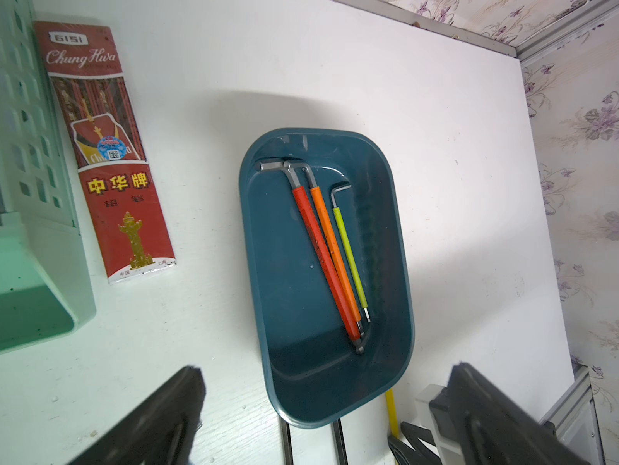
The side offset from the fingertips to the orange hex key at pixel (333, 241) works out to 0.3 inches to the right.
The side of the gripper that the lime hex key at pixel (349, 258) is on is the right.
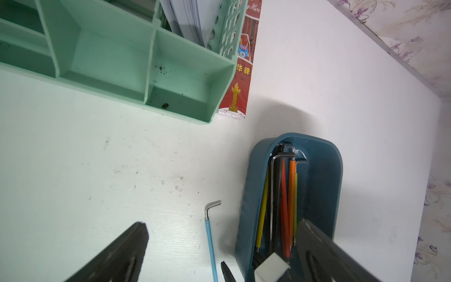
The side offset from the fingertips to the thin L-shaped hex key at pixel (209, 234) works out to 0.8 inches to the left.
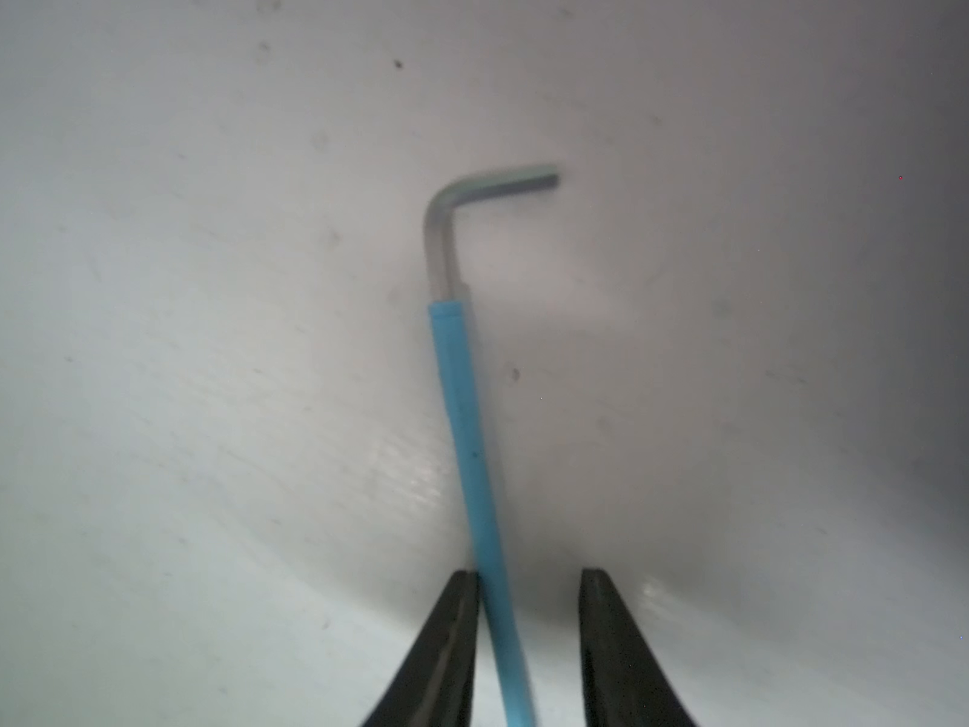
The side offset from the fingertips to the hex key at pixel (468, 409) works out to 0.5 inches to the left.
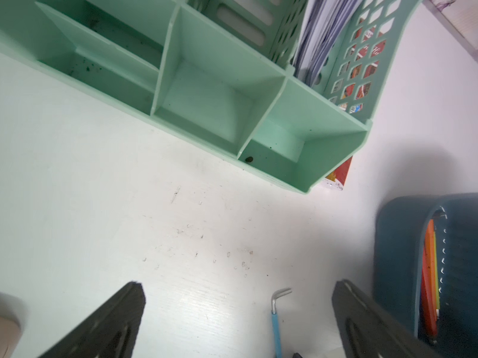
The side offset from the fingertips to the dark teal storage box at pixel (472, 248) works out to 13.2 inches to the right.
